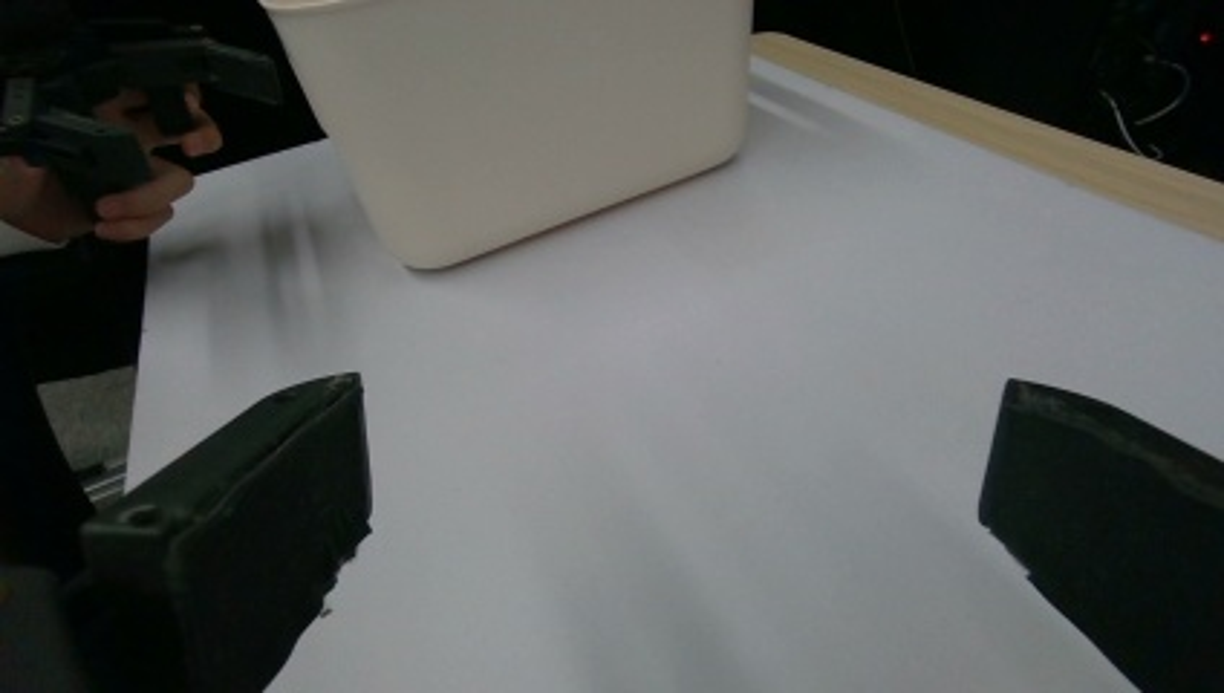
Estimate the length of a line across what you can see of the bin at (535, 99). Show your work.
Real size: about 24.3 cm
Edge pixels: (327, 135), (743, 135)
Size in pixels = 743 - 327 = 416 px
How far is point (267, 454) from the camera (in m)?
0.069
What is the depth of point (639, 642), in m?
0.202
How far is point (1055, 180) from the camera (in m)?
0.352
